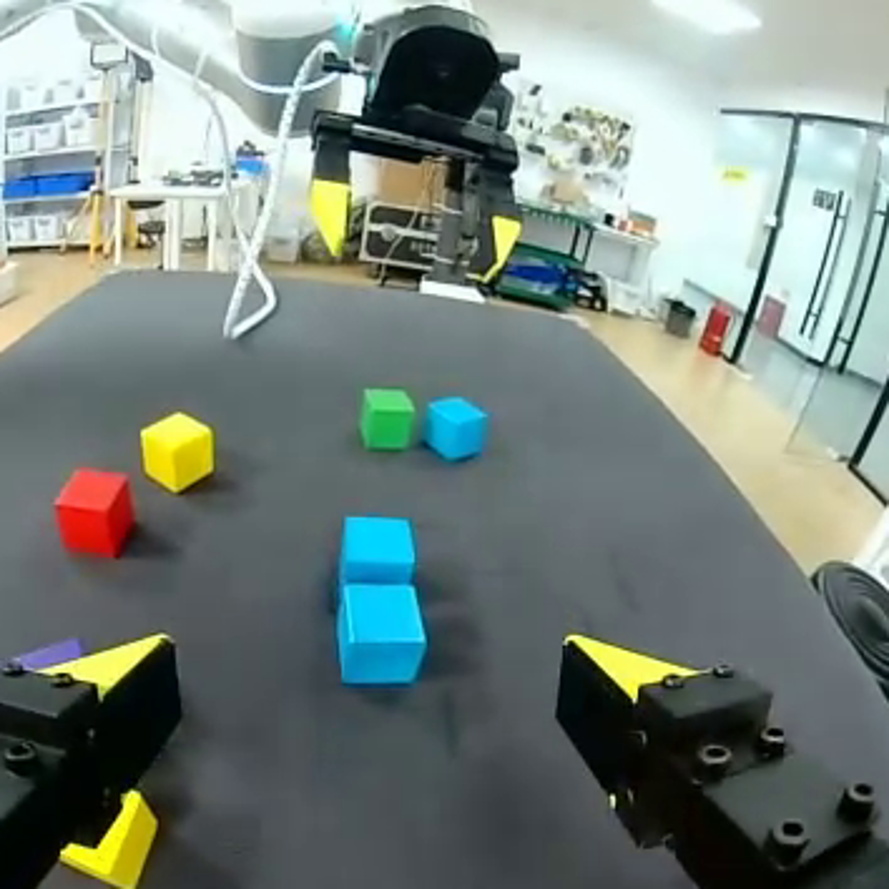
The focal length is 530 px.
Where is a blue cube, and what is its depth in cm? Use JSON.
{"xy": [380, 616], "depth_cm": 19.9}
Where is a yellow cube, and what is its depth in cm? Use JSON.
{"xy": [179, 445], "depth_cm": 27.4}
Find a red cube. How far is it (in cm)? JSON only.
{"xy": [96, 501], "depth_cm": 22.3}
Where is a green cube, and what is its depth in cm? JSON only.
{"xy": [385, 408], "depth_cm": 34.9}
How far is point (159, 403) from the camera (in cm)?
36.5
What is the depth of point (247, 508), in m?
0.28
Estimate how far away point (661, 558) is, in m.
0.30
